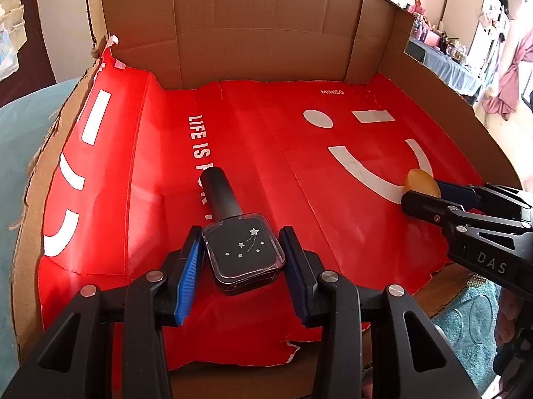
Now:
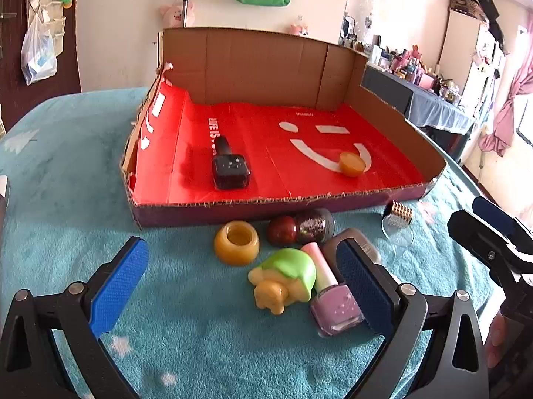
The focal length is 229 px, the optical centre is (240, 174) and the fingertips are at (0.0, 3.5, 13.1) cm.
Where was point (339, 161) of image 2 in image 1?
[404, 184]
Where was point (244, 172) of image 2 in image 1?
[272, 262]
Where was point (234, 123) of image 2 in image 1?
[232, 123]
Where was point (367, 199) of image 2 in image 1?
[460, 277]
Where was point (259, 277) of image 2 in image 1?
out of view
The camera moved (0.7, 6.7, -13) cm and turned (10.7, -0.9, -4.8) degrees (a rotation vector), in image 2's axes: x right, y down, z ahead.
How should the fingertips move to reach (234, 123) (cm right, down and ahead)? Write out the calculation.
Same point in image 1: (232, 123)
Lens distortion: small
Without the rotation = (232, 123) rotated by (-10.7, 0.9, 4.8) degrees = (238, 166)
Parallax in y = 166 - 123 = 43 px
Pixels from centre = 166 - 174 = -8 px
Depth = (focal length * move down - pixels from centre * move ahead) / parallax = (229 * 6.7 - (-8) * (-13)) / 43 = (1534.3 - 104) / 43 = 1430.3 / 43 = 33.3 cm
Right of the camera: about -0.9 cm
Down from the camera: about -7.6 cm
Offset = (right, down, depth) - fingertips = (-0.9, -7.6, 33.3) - (0.0, 3.5, 13.1) = (-0.9, -11.1, 20.2) cm
Would closing now pinch that exact spot? no
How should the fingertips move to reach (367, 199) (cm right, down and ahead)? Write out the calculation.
Same point in image 1: (460, 277)
Lens distortion: too large to triangulate
Estimated depth: about 20.2 cm
Right of the camera: about 12.7 cm
Down from the camera: about 2.5 cm
Offset = (right, down, depth) - fingertips = (12.7, 2.5, 20.2) - (0.0, 3.5, 13.1) = (12.7, -1.0, 7.1) cm
Would closing now pinch that exact spot? no
